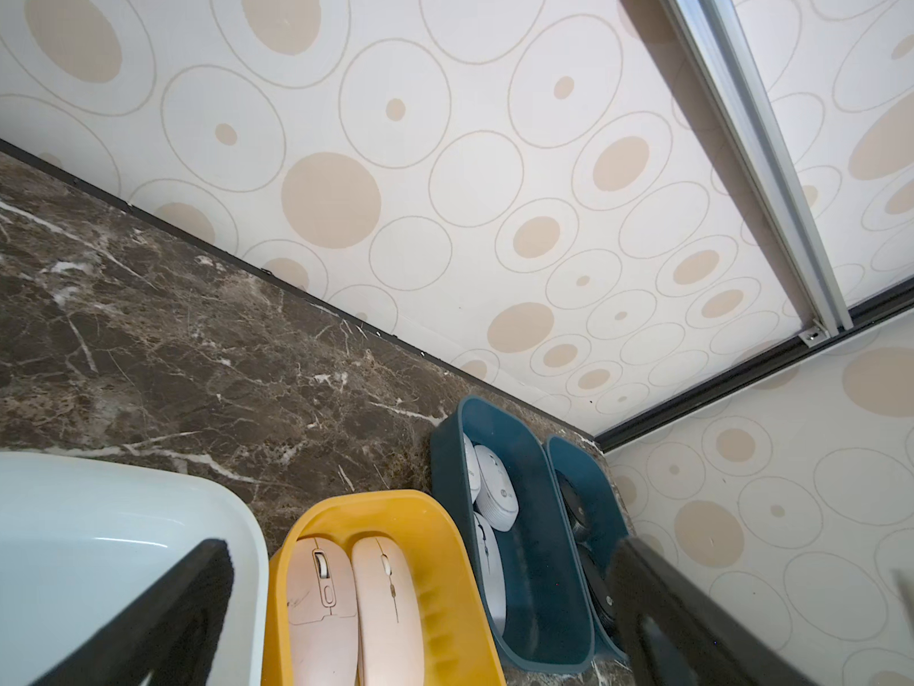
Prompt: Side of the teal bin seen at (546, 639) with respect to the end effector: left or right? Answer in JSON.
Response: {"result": "right"}

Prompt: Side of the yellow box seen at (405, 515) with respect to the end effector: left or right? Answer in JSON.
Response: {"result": "left"}

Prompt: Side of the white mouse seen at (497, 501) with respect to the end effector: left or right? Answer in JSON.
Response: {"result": "right"}

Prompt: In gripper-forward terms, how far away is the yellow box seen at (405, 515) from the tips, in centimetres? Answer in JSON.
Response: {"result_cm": 16}

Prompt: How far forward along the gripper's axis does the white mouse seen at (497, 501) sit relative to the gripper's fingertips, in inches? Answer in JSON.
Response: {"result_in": 10}

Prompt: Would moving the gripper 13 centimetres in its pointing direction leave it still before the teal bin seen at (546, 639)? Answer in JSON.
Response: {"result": true}

